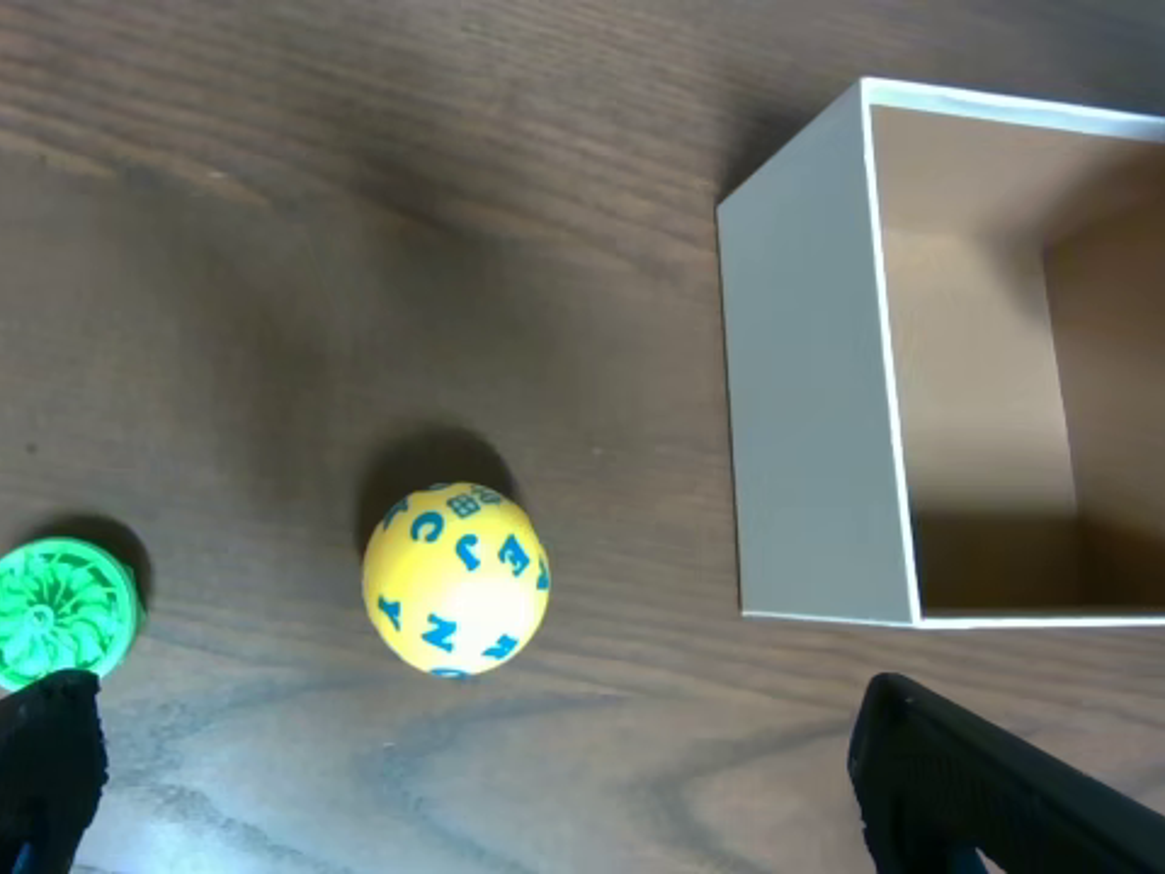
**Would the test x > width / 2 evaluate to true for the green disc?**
no

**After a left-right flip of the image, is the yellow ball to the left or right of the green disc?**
left

